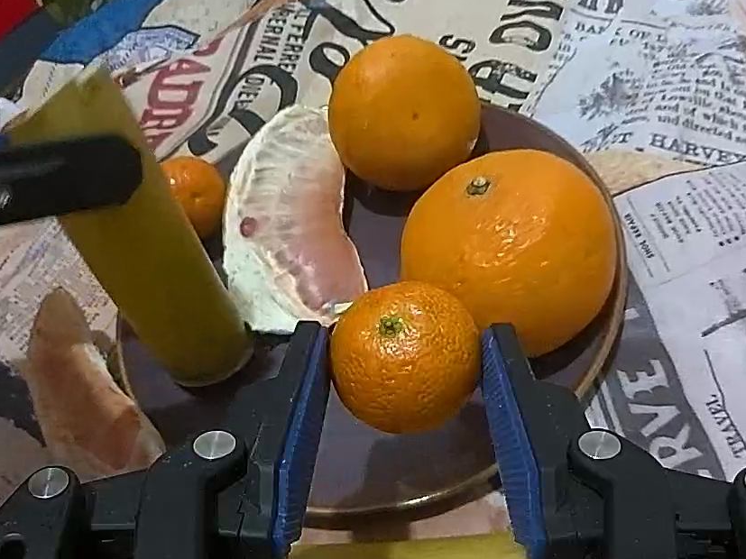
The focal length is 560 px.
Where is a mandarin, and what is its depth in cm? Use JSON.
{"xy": [405, 359], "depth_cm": 10.7}
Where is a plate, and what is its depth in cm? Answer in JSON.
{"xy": [588, 348], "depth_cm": 16.0}
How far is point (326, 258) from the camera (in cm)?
21.0
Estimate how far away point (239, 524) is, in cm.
6.5
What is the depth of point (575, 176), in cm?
15.7
